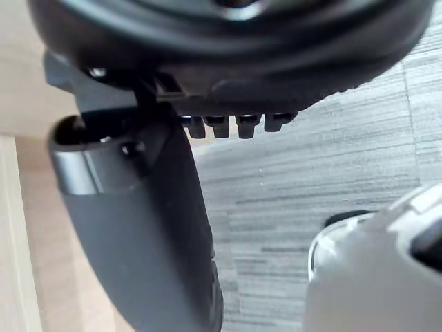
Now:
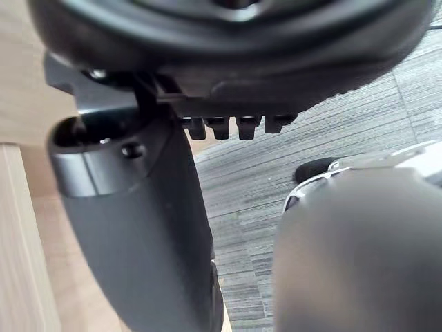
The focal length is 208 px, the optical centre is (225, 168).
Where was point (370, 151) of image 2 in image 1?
[368, 173]
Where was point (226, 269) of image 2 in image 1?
hidden
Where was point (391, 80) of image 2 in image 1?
[405, 101]
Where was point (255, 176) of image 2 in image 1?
[250, 180]
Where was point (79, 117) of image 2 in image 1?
on the gripper
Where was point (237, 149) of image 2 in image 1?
[235, 148]
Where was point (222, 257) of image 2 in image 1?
hidden
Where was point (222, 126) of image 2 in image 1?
on the gripper
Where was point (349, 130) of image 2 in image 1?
[350, 147]
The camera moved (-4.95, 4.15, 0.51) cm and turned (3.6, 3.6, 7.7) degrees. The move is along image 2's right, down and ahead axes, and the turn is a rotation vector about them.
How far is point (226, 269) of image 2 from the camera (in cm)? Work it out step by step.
Same point in image 1: hidden, so can't triangulate
Depth ≈ 65.4 cm
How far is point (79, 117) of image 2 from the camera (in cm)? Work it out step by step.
Same point in image 1: it moves with the camera, so can't triangulate
Depth ≈ 5.2 cm
